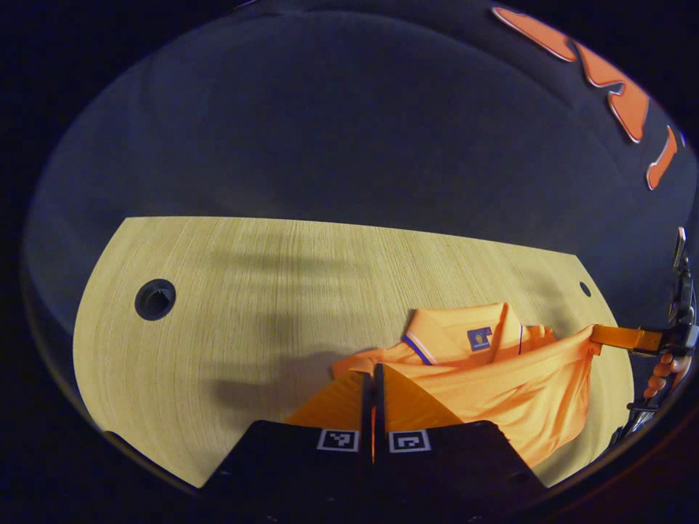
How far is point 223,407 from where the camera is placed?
158mm

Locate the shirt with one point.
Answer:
(488,371)

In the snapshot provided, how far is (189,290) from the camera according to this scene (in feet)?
0.782

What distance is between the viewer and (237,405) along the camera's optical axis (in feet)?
0.543

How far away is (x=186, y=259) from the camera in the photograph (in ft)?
0.871

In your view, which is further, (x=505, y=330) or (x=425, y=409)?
(x=505, y=330)

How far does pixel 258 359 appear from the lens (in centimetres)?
20.6

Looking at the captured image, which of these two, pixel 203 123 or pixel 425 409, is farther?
pixel 203 123

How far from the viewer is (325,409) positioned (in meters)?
0.085

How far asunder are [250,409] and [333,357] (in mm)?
108

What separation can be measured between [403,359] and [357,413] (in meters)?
0.145

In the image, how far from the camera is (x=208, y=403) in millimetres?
156

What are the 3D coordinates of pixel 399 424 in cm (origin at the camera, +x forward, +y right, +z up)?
(7.1, 1.8, -7.5)

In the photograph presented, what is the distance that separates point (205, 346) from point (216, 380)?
4.5cm

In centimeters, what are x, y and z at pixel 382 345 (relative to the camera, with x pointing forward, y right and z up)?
(23.4, 3.4, -10.2)

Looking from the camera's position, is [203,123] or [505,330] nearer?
[203,123]

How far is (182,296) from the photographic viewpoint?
23.0 cm

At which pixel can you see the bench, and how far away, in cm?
(234, 305), 24.2 cm

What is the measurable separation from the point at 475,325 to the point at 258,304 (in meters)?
0.264
